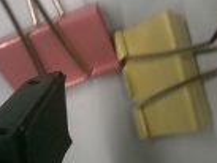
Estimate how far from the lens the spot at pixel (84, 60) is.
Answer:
12.6cm
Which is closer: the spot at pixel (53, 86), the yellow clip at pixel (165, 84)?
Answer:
the spot at pixel (53, 86)
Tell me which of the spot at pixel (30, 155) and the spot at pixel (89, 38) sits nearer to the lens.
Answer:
the spot at pixel (30, 155)
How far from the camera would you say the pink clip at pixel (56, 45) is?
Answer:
12.2cm
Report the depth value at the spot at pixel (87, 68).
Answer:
12.8cm
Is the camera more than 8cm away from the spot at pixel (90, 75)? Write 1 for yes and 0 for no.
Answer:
1
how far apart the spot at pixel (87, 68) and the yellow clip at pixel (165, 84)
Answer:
3.0cm
